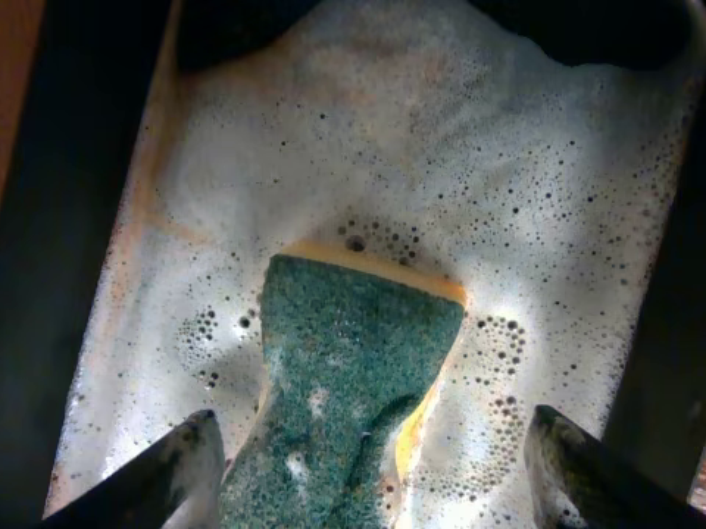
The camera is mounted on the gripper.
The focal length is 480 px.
Tell me the distance between the camera and the spot at pixel x=687, y=159. (in inches) A rough figure will do.
~5 in
Tell me the distance between the camera and the spot at pixel x=589, y=413. (in inches) A rough figure will do.
~6 in
Tell me the distance between the camera and the spot at pixel x=155, y=422. (in inches) A rough figure will do.
~7 in
Tell me the distance between the camera and the spot at pixel x=125, y=362. (in inches) A rough figure will do.
~7 in
Tell me the distance between the camera and the spot at pixel x=280, y=290. (in inches) A rough figure will do.
~5 in
Tell me the distance between the camera and the spot at pixel x=628, y=110. (in inches) A rough figure will do.
~6 in
I'd like to know the distance between the spot at pixel x=280, y=290 and the spot at pixel x=125, y=362. (in inches) A rough figure will do.
~3 in
